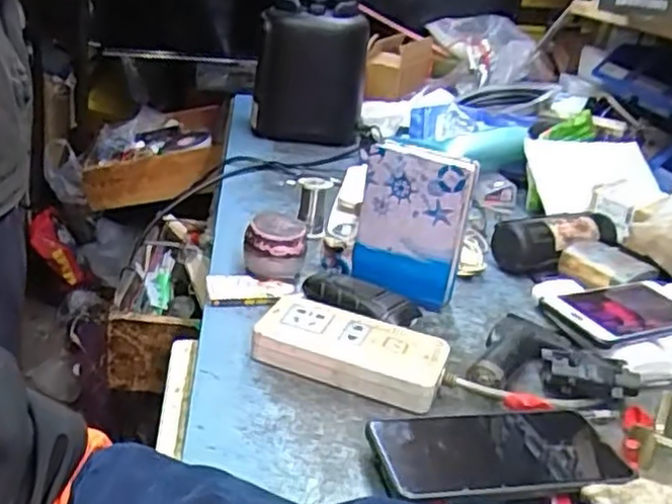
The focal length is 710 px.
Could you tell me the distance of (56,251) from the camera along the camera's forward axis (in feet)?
6.824

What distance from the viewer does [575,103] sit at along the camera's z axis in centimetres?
125.3

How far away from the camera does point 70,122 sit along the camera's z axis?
2.187 metres

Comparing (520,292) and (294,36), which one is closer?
(520,292)

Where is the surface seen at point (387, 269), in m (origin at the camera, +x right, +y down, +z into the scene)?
(0.049, 0.017, 0.703)

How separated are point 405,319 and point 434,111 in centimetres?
56.5

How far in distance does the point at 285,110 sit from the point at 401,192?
0.680 m

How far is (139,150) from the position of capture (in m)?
1.567

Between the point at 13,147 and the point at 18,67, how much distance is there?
112 mm

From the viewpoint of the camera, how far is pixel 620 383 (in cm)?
57.0

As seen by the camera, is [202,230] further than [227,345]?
Yes

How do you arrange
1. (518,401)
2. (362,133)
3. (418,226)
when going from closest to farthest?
1. (518,401)
2. (418,226)
3. (362,133)

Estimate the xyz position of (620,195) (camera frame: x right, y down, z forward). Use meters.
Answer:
(0.342, -0.068, 0.891)

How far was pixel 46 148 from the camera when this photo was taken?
6.991 ft

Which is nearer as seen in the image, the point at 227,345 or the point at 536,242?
the point at 227,345

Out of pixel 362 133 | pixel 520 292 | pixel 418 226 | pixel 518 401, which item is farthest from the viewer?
pixel 362 133

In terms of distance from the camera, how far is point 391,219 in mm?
691

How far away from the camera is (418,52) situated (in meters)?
1.419

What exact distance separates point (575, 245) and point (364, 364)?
1.151ft

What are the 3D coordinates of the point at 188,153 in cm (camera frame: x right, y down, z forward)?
(-31.9, -21.3, 151.1)

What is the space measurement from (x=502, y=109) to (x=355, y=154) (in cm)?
23.8

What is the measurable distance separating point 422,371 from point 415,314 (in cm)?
9.2

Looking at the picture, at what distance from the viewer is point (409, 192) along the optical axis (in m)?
0.669
